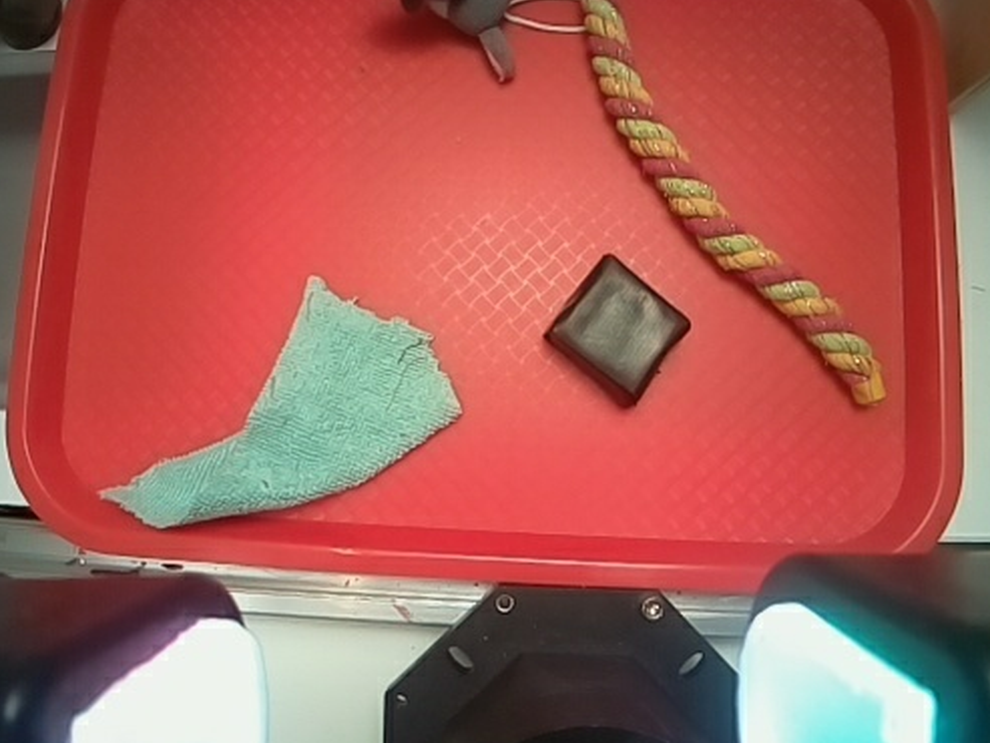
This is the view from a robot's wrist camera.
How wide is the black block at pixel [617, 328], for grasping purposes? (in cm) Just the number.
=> 4.9
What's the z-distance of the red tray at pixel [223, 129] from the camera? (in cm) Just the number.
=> 32.8
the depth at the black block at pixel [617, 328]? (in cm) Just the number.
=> 29.6
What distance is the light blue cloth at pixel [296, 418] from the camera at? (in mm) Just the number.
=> 308
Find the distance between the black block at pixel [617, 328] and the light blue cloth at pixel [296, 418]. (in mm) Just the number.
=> 153
